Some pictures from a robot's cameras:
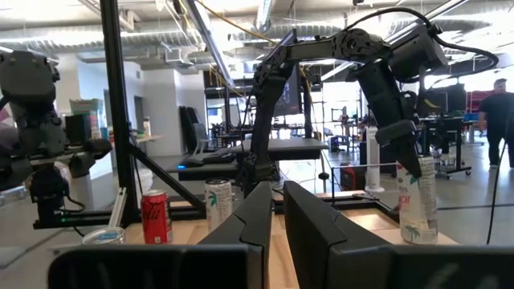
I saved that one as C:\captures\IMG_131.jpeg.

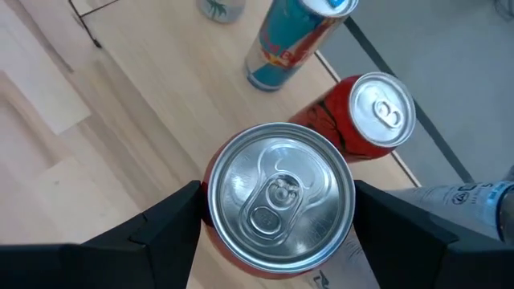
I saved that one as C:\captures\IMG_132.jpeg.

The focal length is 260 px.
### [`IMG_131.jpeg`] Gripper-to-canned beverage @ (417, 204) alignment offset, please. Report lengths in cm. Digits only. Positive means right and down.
+26.8, +19.3

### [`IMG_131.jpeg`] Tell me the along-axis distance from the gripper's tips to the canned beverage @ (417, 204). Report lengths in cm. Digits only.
28.4

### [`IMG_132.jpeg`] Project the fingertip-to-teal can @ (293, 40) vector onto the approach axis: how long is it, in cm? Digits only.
11.8

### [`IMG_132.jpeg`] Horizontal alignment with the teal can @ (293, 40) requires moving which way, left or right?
right

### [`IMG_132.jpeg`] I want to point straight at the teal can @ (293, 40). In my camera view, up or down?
up

